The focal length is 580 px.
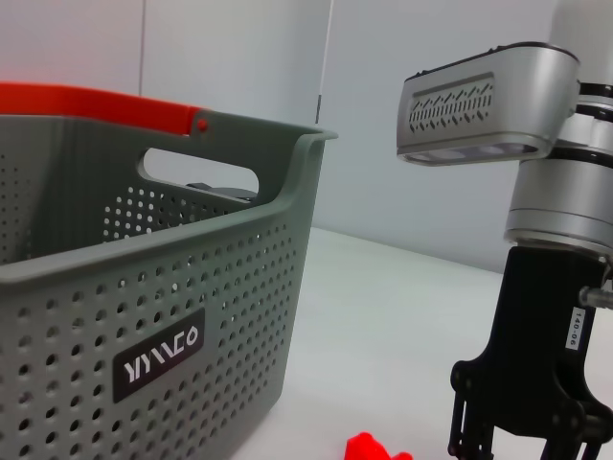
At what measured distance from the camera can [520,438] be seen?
1.380ft

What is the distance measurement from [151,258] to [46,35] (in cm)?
31.6

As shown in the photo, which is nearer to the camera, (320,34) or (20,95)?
(20,95)

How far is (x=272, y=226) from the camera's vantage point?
12.62 inches

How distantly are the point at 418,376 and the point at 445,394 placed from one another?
3.0 cm

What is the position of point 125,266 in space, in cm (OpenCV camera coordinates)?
(-6.5, 1.2, 21.9)

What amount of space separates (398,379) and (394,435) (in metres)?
0.082

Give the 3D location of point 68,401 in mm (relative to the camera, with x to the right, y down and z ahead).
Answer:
(-83, 60, 212)

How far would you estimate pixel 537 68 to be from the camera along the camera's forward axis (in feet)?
0.765

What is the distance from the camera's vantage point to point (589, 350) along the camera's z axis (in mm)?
591

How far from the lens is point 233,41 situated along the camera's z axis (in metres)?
0.670

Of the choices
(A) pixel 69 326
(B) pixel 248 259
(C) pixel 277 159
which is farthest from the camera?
(C) pixel 277 159

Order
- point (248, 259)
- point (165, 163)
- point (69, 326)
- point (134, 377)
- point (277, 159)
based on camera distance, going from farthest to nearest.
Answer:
point (165, 163) → point (277, 159) → point (248, 259) → point (134, 377) → point (69, 326)

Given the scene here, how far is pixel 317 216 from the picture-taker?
0.948 metres

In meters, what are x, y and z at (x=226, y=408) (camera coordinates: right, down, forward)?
(-0.040, 0.096, 0.320)

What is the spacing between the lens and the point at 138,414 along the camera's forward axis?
0.247 metres

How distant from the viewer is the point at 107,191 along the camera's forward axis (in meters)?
0.483

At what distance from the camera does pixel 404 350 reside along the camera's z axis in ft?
1.758

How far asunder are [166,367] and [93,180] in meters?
0.272

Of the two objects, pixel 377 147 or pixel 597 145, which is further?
pixel 377 147

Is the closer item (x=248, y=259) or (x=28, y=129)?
(x=248, y=259)

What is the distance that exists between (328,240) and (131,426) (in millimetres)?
652

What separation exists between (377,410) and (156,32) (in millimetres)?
399
